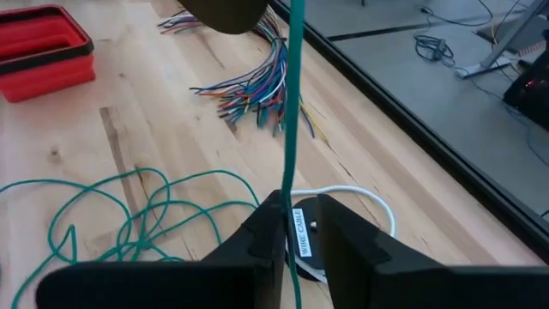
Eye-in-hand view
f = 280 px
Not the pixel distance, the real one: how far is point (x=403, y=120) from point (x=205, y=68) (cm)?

Best guess: 30 cm.

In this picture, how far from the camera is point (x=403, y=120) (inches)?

Roughly 16 in.

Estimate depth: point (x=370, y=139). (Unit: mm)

That's 375 mm.

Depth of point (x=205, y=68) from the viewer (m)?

I'd say 0.42 m.

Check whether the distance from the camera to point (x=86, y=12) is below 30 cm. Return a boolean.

false

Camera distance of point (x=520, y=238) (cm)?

Approximately 31 cm.

